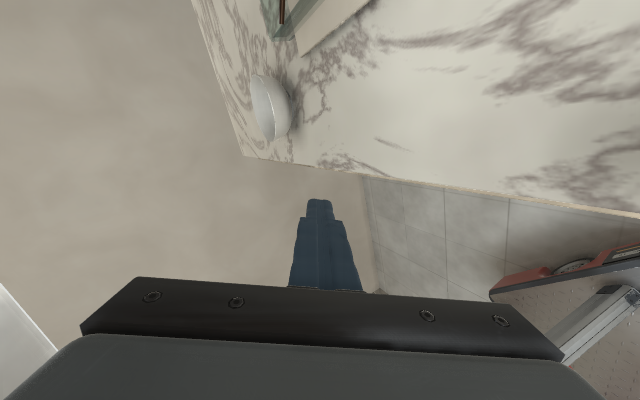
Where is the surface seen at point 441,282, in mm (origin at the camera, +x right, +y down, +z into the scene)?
(798, 542, 1482)

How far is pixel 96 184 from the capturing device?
1070 millimetres

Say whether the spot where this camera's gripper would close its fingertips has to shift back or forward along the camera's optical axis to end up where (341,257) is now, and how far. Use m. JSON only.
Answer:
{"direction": "back", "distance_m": 0.092}

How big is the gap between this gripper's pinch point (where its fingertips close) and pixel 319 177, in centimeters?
144.5

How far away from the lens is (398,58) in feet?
0.670

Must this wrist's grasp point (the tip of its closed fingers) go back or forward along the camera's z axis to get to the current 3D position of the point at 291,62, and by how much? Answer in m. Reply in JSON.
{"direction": "forward", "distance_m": 0.163}

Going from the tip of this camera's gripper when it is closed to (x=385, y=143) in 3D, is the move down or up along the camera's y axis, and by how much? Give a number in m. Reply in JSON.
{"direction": "up", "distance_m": 0.074}

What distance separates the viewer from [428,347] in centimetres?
6.0

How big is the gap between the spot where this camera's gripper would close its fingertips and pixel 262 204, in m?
1.323

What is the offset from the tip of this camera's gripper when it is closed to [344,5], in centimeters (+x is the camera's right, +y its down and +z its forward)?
(2.6, -20.6, 1.8)

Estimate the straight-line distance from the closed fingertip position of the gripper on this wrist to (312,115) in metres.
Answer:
0.223

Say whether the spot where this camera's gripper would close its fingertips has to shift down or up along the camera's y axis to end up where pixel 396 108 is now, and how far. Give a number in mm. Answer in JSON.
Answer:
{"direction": "up", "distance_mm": 102}

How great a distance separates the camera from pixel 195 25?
1.132 metres

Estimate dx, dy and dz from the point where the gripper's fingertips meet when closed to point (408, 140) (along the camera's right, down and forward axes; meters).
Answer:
(0.090, -0.070, 0.018)

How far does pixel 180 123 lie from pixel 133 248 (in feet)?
2.305

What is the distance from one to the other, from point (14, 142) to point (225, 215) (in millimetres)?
878

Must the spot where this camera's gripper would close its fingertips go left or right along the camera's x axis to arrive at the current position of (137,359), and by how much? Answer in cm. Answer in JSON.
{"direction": "left", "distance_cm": 3.8}

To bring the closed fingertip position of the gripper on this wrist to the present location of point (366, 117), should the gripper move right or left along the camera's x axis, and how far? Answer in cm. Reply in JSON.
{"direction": "right", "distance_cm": 5.6}

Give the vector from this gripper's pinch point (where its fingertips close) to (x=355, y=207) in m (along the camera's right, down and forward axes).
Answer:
(0.294, 0.051, 1.653)

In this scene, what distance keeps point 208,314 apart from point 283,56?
0.429 m
